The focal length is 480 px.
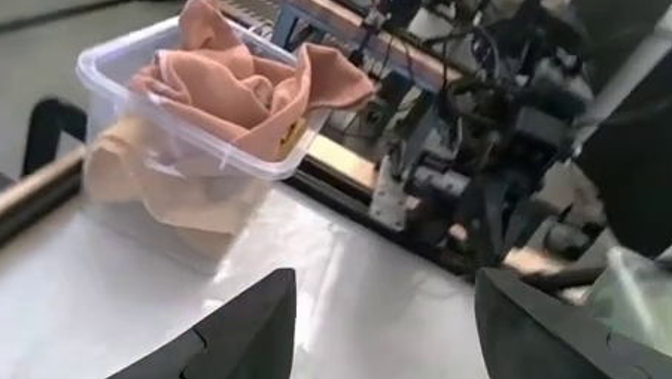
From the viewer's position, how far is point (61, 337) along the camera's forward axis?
35.9 cm

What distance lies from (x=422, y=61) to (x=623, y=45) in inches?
158.74

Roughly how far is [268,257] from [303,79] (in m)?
0.20

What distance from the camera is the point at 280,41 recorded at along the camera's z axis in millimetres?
1637

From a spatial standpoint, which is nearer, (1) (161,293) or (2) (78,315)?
(2) (78,315)

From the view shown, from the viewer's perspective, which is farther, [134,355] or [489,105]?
[489,105]

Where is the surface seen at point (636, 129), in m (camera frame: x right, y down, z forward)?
(2.464, -0.494, 3.887)

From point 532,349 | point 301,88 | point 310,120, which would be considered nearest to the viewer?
point 532,349

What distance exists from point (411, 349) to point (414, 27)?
5.069ft

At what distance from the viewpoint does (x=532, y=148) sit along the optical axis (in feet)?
1.42

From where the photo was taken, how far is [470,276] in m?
0.66

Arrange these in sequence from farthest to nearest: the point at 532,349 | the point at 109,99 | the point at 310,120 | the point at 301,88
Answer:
the point at 310,120 → the point at 301,88 → the point at 109,99 → the point at 532,349

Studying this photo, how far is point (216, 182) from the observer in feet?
1.31

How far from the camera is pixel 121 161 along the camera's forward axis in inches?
16.14

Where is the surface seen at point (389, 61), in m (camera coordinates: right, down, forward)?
(0.176, -0.416, 1.596)

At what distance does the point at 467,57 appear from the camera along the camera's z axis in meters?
1.85

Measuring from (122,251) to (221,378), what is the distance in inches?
16.91

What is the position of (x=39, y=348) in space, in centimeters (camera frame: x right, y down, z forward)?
(-21.4, 11.5, 34.6)

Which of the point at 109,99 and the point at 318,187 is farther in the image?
the point at 318,187

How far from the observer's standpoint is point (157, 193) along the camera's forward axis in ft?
1.39

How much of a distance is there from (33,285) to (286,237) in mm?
259

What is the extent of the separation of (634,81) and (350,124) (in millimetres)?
2950

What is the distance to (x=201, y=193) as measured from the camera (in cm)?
41.1
